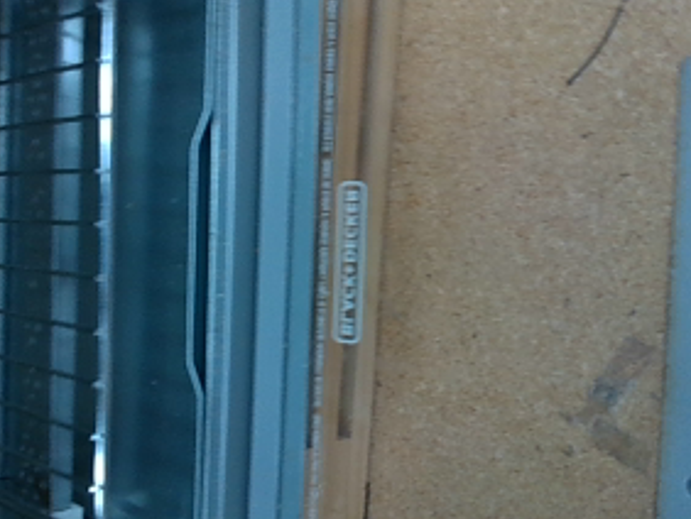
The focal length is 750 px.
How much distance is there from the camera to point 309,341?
28.7cm

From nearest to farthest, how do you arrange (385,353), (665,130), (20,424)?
(665,130)
(385,353)
(20,424)

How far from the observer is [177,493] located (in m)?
0.34

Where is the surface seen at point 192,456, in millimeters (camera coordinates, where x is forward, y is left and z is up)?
(327, 66, -86)

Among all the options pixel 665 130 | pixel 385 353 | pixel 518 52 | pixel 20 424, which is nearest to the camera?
pixel 665 130

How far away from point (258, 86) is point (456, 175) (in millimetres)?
91

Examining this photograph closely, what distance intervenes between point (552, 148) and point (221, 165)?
0.422ft

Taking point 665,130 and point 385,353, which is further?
point 385,353

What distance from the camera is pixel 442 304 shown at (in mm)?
325

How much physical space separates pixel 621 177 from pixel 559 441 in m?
0.10

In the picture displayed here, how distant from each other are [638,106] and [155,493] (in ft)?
0.86

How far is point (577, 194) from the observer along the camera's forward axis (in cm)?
28.6

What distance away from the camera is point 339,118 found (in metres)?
0.32

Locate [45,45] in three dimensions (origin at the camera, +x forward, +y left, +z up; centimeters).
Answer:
(38.4, 15.0, 10.7)

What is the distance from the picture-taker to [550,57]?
0.29 metres

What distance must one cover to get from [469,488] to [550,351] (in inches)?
2.79

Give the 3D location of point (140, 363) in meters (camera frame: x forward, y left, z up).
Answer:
(0.355, 0.096, -0.049)

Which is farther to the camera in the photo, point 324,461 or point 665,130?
point 324,461

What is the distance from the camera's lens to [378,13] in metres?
0.33

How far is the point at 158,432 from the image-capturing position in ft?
1.14

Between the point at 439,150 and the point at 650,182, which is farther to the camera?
the point at 439,150

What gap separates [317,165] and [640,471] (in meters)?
0.16

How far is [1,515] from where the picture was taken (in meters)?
0.37
